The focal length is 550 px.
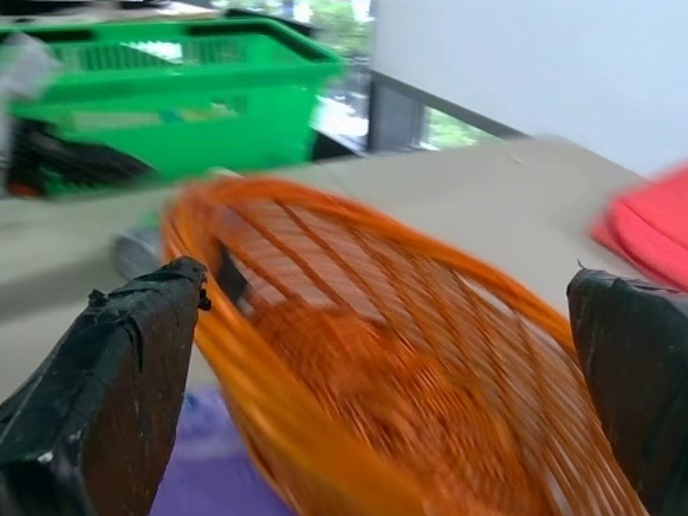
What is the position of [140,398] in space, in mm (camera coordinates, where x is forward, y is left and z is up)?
(71, 27, -18)

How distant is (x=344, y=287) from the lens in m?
0.322

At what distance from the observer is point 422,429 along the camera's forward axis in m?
0.279

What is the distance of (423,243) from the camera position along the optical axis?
30.8 centimetres

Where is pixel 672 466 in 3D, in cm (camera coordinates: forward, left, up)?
(7.2, -4.3, -2.7)

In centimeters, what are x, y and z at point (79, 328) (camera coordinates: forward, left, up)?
(7.0, 3.4, -0.9)

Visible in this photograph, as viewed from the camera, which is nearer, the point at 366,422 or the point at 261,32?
the point at 366,422

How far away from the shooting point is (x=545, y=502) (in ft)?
0.826

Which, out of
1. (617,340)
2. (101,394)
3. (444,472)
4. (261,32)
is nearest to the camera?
(101,394)

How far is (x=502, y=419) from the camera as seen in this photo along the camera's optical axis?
282 millimetres

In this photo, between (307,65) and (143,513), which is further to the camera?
(307,65)

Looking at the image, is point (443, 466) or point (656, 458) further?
point (443, 466)

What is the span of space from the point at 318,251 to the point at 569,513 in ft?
0.587

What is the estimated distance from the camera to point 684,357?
7.0 centimetres

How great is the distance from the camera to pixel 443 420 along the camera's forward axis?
0.928 ft

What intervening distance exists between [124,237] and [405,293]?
0.666 ft

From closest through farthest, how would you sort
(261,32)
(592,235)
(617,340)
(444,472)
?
(617,340) → (444,472) → (592,235) → (261,32)

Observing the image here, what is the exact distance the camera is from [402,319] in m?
0.319

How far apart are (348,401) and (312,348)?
3.6 cm

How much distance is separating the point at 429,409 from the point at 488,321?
57 mm

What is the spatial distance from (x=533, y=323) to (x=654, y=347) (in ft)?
0.701

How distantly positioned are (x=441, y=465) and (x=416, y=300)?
0.091 meters

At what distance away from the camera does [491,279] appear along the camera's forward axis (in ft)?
0.952
